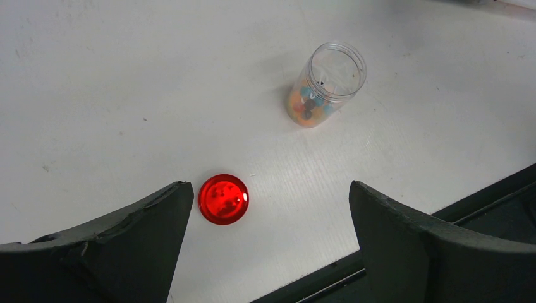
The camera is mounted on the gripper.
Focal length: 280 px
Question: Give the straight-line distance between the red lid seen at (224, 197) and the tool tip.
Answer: 21.9 cm

